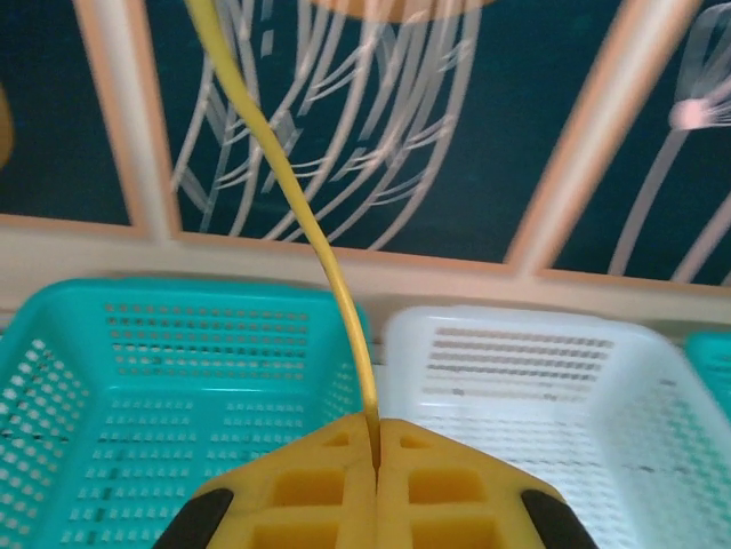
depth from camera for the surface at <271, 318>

Roughly 38.7 centimeters

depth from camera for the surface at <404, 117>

Roughly 33.9 centimeters

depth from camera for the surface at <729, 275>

Roughly 45.3 centimeters

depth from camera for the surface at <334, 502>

Roughly 7.1 centimeters

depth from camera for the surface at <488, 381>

Roughly 43.4 centimeters

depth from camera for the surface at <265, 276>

Roughly 44.2 centimeters

